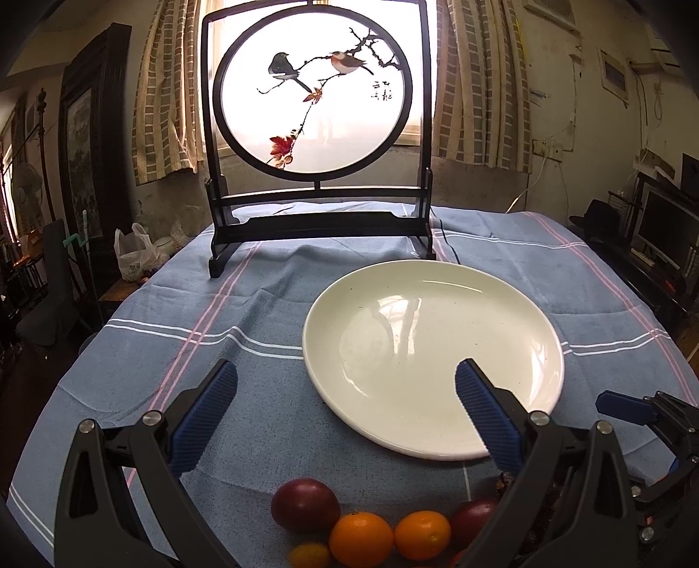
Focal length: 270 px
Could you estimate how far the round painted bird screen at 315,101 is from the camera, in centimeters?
Approximately 32.1cm.
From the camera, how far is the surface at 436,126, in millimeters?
783mm from the camera.
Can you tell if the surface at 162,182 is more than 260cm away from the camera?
No.
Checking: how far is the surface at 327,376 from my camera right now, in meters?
Around 0.204m.
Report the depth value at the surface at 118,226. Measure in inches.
I'd say 40.2in.
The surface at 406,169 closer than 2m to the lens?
Yes.
